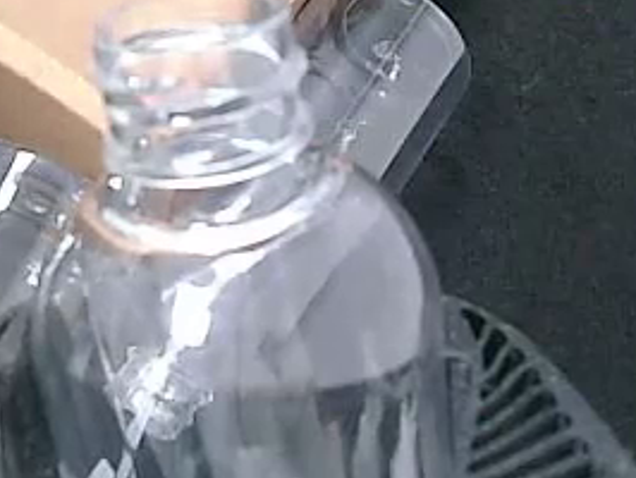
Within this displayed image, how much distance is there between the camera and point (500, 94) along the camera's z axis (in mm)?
284

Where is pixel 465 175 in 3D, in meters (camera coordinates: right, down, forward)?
(0.037, -0.016, 0.272)

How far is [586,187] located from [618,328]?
0.122 ft

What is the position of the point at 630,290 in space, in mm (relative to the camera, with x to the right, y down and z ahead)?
(76, 12, 269)

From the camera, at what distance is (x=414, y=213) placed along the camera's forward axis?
26.4cm

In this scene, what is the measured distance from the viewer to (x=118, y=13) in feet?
0.83

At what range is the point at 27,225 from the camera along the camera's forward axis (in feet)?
0.69

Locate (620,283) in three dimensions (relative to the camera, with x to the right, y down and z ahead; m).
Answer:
(0.074, 0.011, 0.269)

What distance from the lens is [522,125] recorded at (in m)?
0.28

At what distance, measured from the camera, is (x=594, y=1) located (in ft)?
1.00

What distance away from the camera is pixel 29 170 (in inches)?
8.45

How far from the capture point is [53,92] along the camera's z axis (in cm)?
19.5

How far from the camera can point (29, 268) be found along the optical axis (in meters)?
0.21
